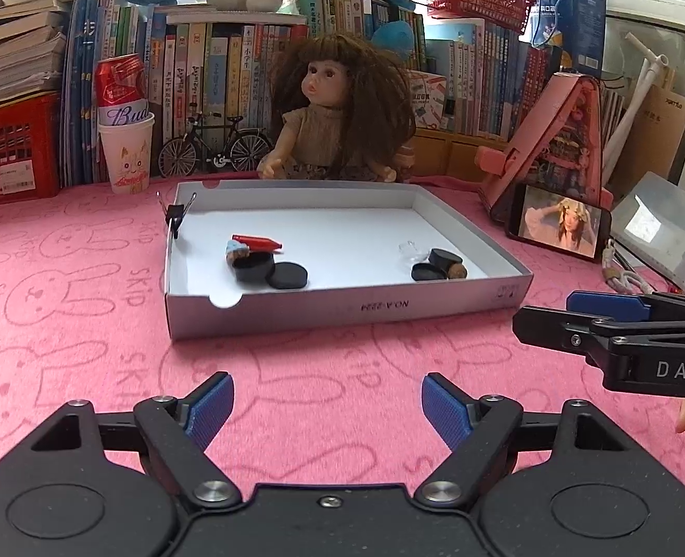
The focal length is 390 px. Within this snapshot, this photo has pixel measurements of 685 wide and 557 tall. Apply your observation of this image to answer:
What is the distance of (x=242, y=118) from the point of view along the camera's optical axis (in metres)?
0.537

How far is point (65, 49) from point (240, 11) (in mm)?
259

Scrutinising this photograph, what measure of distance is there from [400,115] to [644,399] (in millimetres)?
427

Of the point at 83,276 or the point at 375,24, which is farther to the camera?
the point at 375,24

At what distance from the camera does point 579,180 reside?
48.5 centimetres

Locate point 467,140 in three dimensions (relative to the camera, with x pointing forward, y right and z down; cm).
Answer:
(65.1, 22.7, -25.1)

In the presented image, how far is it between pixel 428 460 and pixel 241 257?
21.0cm

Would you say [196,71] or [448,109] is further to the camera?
[448,109]

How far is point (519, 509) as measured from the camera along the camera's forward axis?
51 mm

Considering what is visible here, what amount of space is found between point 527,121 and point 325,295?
47.9cm

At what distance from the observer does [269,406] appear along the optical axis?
20.6 centimetres

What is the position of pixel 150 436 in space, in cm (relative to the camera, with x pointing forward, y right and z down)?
(7.4, -4.3, 3.5)

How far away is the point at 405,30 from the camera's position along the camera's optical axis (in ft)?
1.735

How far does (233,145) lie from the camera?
54.0 centimetres

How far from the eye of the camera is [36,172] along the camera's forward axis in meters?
0.402

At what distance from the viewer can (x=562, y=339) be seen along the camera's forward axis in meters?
0.171

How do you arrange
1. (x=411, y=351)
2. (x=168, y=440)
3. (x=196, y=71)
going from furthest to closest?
(x=196, y=71)
(x=411, y=351)
(x=168, y=440)

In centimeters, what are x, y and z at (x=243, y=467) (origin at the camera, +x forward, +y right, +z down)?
(16.9, -4.8, 9.2)

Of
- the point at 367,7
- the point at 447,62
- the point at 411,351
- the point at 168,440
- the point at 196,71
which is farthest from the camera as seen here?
the point at 447,62

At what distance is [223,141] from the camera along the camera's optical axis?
0.538 m

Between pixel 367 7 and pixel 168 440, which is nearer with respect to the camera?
pixel 168 440

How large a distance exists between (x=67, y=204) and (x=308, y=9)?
1.492ft

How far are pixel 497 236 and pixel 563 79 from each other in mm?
264
